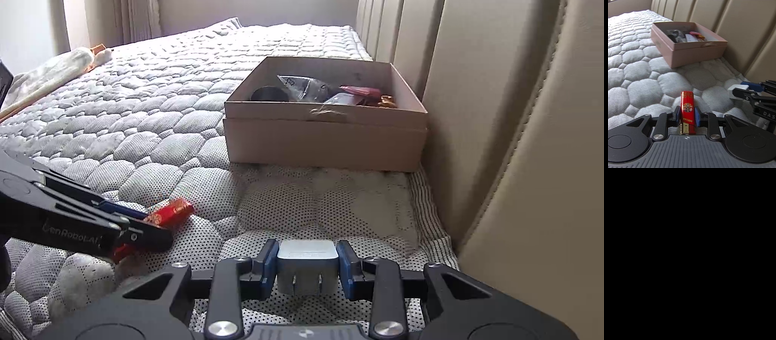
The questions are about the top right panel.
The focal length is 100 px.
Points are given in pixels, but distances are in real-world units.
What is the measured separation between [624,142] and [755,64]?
1.104 feet

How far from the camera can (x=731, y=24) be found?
27.0 cm

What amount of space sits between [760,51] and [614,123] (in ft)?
1.287

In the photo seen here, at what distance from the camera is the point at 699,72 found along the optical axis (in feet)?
0.845

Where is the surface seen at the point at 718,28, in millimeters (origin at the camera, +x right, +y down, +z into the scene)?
(105, -216, 319)

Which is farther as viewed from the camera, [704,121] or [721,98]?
[721,98]

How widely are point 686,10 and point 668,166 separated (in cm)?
58.6

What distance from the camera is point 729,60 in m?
0.323

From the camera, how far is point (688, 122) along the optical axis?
121mm

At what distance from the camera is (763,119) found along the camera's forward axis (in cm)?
20.5

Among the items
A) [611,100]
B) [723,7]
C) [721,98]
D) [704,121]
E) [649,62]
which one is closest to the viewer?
[704,121]

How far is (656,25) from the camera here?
11.56 inches

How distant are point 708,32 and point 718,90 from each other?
0.793 ft

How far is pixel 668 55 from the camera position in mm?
224

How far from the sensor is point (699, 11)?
1.182 ft

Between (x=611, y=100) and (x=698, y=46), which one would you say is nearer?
(x=611, y=100)

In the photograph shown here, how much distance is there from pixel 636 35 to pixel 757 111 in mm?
485

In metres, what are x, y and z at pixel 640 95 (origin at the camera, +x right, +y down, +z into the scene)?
(-0.099, 0.023, 0.167)

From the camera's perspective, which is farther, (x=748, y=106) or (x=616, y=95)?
(x=748, y=106)

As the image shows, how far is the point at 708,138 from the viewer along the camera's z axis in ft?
0.207

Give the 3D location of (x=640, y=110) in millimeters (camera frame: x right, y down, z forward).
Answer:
(-90, 47, 147)

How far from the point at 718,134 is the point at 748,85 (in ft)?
0.508

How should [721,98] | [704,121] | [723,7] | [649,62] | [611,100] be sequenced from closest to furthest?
[704,121], [611,100], [721,98], [649,62], [723,7]
